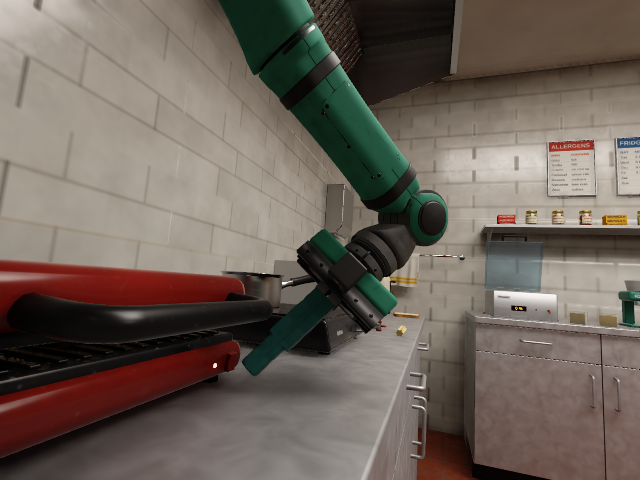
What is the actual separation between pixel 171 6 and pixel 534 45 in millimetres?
2533

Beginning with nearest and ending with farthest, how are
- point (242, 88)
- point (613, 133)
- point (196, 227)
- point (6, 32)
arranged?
point (6, 32)
point (196, 227)
point (242, 88)
point (613, 133)

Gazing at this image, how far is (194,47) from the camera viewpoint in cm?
105.6

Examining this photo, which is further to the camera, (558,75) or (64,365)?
(558,75)

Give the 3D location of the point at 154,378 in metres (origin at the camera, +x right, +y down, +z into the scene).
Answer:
(-0.141, 0.118, 0.291)

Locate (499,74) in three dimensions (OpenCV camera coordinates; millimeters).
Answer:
(1452, -1339, 2766)

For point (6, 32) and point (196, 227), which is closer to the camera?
point (6, 32)

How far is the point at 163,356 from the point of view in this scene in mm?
315

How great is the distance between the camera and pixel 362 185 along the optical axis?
1.369 ft

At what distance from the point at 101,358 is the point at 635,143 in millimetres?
3297

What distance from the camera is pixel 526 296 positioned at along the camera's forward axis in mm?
2029

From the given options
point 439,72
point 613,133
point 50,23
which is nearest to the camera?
point 50,23

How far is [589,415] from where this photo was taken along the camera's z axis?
1.752 meters

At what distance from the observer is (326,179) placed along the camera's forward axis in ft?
7.722

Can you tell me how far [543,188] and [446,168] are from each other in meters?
0.709

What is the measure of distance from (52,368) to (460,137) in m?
3.037

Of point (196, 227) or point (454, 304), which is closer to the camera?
point (196, 227)

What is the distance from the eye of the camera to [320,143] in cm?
40.7

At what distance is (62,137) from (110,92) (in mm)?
170

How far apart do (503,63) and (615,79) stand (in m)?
0.787

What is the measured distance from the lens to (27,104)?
2.068ft

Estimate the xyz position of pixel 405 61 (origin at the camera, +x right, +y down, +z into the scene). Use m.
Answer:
(0.467, -0.976, 1.869)

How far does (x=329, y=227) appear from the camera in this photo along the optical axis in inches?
90.68
